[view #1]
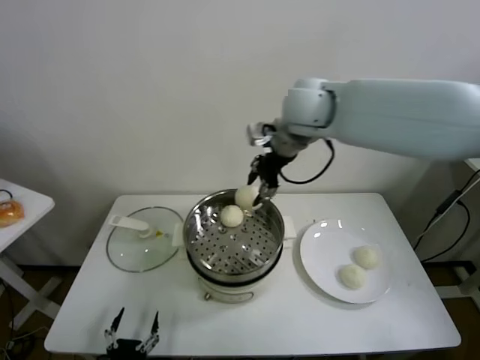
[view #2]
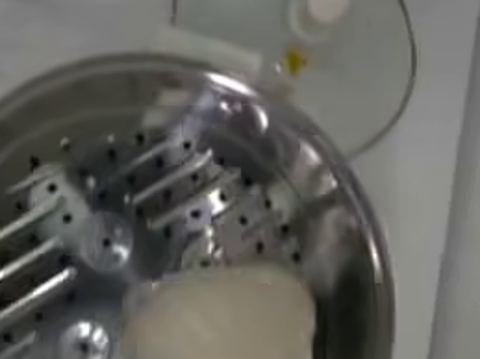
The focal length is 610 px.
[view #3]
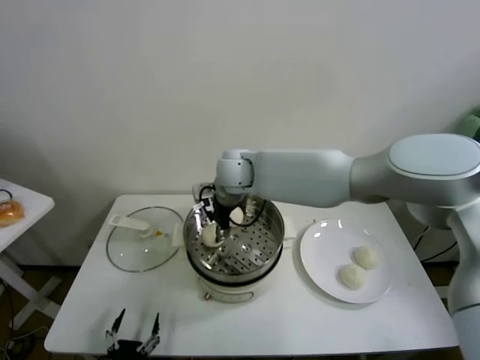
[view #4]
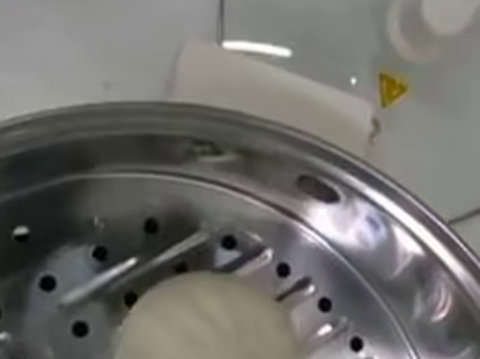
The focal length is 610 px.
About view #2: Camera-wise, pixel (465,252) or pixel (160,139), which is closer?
pixel (160,139)
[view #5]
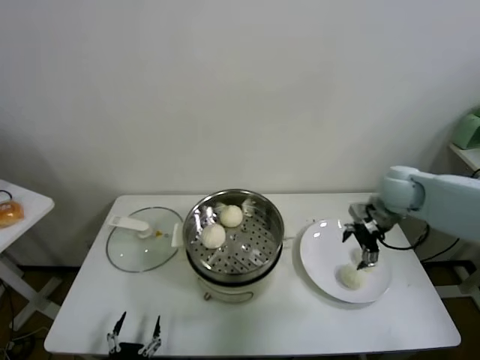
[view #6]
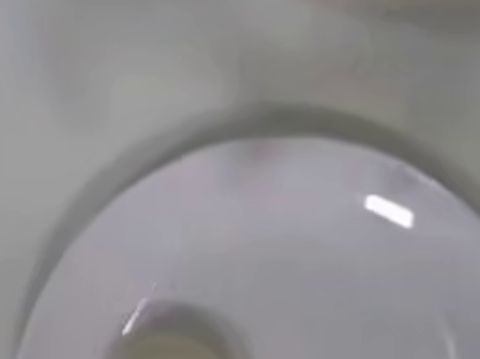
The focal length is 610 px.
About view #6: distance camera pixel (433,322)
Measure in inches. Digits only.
14.7
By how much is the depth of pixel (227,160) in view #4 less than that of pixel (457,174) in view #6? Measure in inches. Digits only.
6.7
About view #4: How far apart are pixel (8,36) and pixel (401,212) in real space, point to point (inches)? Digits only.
12.1
